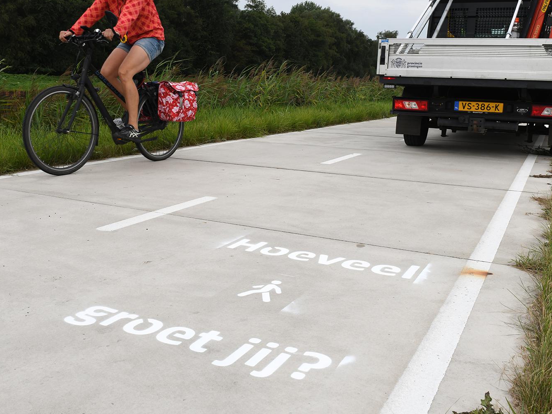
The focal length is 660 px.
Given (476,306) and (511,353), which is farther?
(476,306)

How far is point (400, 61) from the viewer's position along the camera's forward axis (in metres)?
9.84

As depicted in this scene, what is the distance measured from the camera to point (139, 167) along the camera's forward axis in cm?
726

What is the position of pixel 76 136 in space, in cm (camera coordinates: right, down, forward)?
(-215, -75, 699)

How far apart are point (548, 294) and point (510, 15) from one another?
30.7 ft

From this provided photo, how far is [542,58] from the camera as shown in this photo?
8933 mm

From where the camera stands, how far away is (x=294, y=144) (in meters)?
10.3

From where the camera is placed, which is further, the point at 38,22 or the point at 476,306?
the point at 38,22

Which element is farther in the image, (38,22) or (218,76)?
(38,22)

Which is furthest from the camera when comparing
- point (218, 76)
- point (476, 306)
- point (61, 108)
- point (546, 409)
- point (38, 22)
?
point (38, 22)

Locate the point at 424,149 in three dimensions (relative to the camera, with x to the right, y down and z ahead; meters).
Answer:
(2.32, -0.90, 10.26)

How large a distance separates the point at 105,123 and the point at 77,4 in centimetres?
6677

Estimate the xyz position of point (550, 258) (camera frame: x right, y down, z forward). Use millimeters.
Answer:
(1590, 300, 3842)

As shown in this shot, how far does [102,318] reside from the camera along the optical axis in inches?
117

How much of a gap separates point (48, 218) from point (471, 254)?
294 cm

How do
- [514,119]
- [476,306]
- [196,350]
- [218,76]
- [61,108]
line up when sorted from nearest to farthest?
1. [196,350]
2. [476,306]
3. [61,108]
4. [514,119]
5. [218,76]

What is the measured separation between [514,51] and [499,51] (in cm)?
20

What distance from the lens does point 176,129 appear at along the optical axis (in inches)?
357

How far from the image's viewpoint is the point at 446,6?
1153 centimetres

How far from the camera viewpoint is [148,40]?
6.90 metres

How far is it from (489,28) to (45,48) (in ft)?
205

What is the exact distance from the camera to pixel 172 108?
7.46 m

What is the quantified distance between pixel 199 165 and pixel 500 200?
10.9 feet
